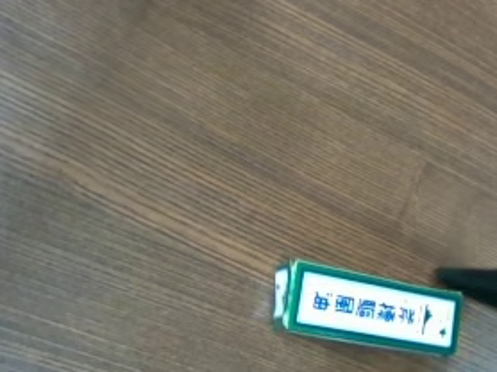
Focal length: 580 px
<question>Is the white printed label @ (349, 306)'s width under 40 mm?</question>
<answer>yes</answer>
